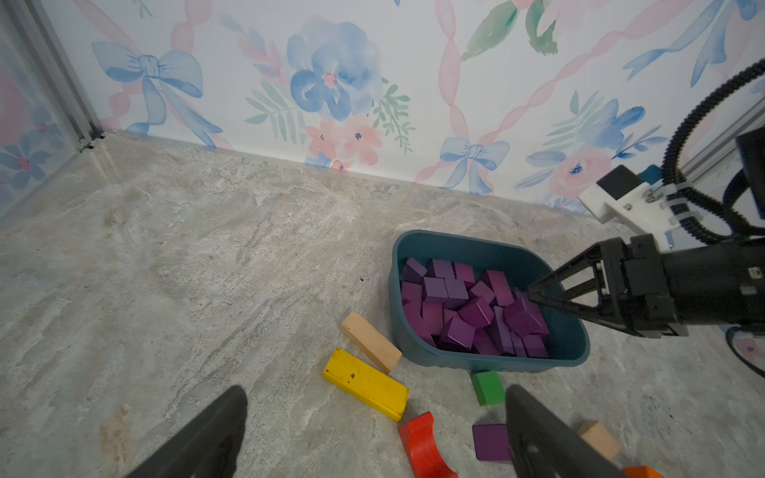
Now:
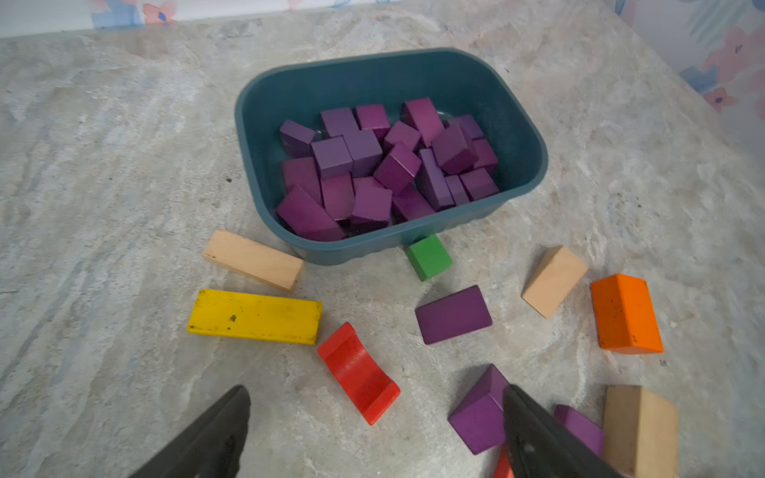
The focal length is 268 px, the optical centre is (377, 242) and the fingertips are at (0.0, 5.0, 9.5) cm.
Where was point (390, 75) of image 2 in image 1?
[481, 252]
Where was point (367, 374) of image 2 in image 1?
[433, 463]
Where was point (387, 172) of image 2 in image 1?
[471, 314]
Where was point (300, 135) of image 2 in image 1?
[417, 269]
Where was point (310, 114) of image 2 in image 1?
[425, 258]
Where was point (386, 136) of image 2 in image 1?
[472, 288]
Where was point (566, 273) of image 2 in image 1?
[601, 447]
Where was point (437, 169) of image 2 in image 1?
[504, 324]
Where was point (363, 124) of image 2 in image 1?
[457, 275]
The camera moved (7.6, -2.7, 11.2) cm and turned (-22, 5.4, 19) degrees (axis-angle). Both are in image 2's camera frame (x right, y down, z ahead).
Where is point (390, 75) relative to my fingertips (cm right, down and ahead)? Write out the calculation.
Same point in image 1: (481, 252)
Lens distortion: small
Corrected for the turn = (481, 252) rotated by (22, -5.4, -19) degrees = (440, 115)
Shift in x = 440 − 390 = 50 px
Pixels from centre = 440 − 377 = 63 px
Depth = (focal length × move right − pixels from centre × move ahead) ÷ shift = (268 × 7.6 − 63 × 11.2) ÷ 50 = (2036.8 − 705.6) ÷ 50 = 1331.2 ÷ 50 = 26.6 cm
Right of the camera ≈ 1.3 cm
Down from the camera ≈ -15.5 cm
From the fingertips = (right, down, depth) − fingertips = (1.3, -15.5, 26.6) − (0.0, 5.0, 9.5) = (1.3, -20.5, 17.1) cm
Between the fingers? no
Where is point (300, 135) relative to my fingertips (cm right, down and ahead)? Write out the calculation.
Same point in image 1: (417, 269)
Lens distortion: small
Corrected for the turn = (417, 269) rotated by (22, -5.4, -19) degrees = (382, 155)
Shift in x = 382 − 300 = 82 px
Pixels from centre = 382 − 377 = 5 px
Depth = (focal length × move right − pixels from centre × move ahead) ÷ shift = (268 × 7.6 − 5 × 11.2) ÷ 82 = (2036.8 − 56) ÷ 82 = 1980.8 ÷ 82 = 24.2 cm
Right of the camera ≈ -6.9 cm
Down from the camera ≈ -9.0 cm
From the fingertips = (right, down, depth) − fingertips = (-6.9, -9.0, 24.2) − (0.0, 5.0, 9.5) = (-6.9, -14.0, 14.7) cm
Between the fingers? no
